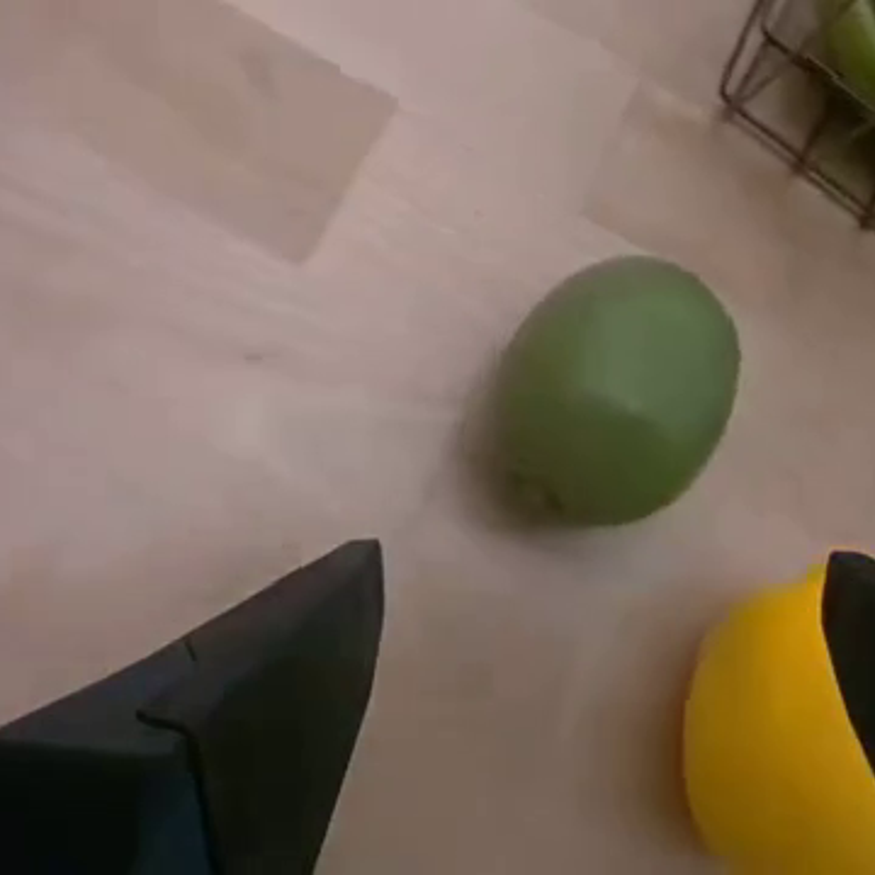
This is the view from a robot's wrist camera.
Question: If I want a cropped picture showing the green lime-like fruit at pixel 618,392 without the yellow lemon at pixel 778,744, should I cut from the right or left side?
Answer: right

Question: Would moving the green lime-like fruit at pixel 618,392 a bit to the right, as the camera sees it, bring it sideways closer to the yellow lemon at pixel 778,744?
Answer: yes

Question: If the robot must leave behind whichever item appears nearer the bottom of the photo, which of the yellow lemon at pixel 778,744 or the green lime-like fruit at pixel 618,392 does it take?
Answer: the green lime-like fruit

